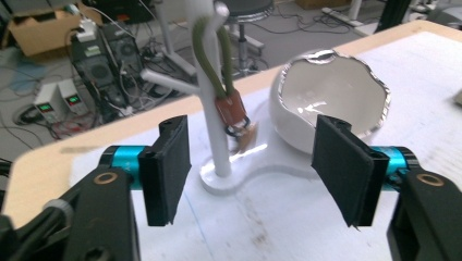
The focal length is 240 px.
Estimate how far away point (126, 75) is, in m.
1.497
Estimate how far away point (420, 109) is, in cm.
37.2
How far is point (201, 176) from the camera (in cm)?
29.1
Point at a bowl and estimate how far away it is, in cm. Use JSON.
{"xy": [326, 84], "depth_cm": 32.4}
